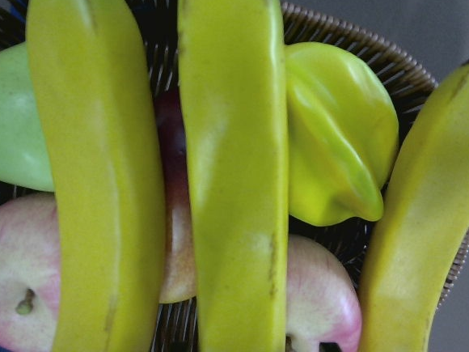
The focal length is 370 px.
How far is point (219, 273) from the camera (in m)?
0.14
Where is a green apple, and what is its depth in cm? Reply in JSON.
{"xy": [2, 125], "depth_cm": 15.1}
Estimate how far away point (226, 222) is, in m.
0.13
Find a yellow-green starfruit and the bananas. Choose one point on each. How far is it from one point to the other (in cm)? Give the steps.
Yellow-green starfruit: pixel (338, 133), depth ~ 14.6 cm
Bananas: pixel (233, 166), depth ~ 12.8 cm
Difference across the image ~ 4.3 cm
Depth difference = 14.6 - 12.8 = 1.8 cm
Distance = sqrt(difference across the image**2 + depth difference**2) = sqrt(4.3**2 + 1.8**2) = 4.7 cm
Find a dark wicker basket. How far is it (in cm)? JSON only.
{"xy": [350, 40], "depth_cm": 16.9}
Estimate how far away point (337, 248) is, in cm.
24.1
